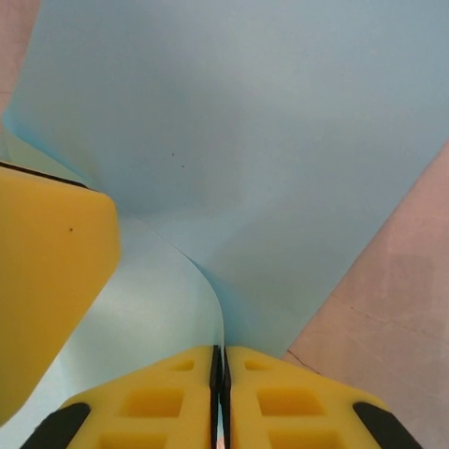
how much do we translate the arm in the plane perpendicular to the gripper's axis to target the paper at (260, 131)
(in inches)
right: 0.3, up: 2.2

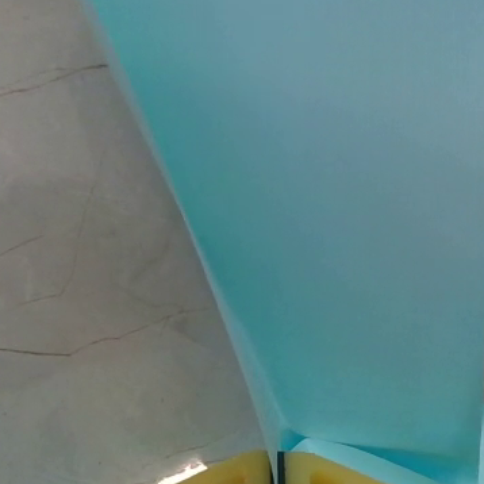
how much do we translate the arm in the plane perpendicular to the gripper's axis to target the paper at (314, 93)
(in inches)
right: 0.3, up: 2.3

